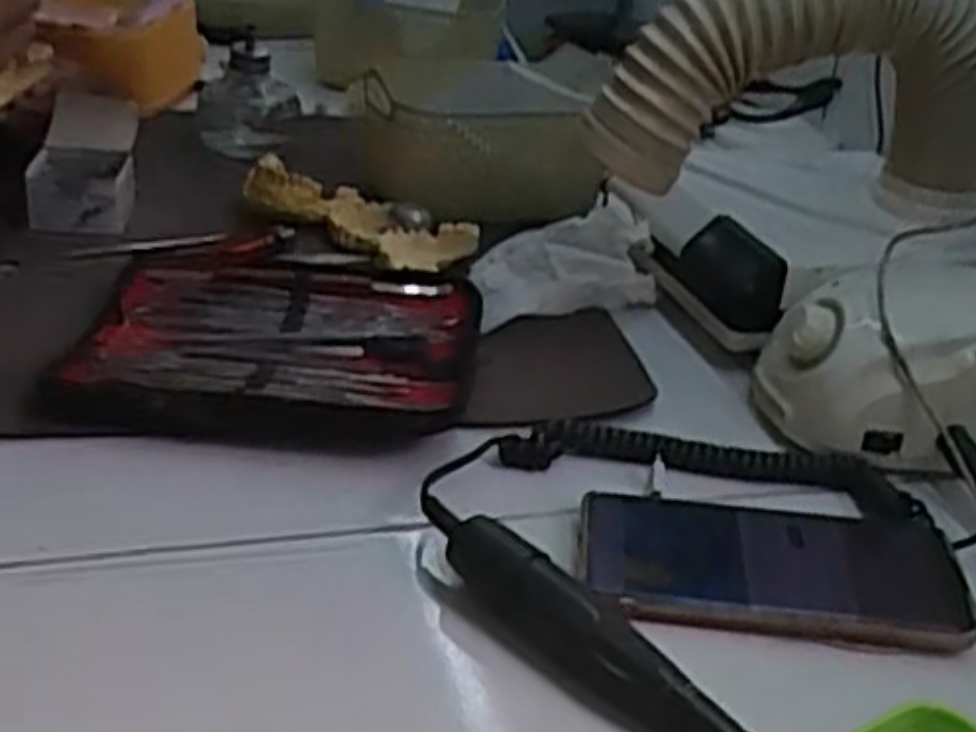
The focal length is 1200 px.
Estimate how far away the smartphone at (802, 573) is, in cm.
50.9
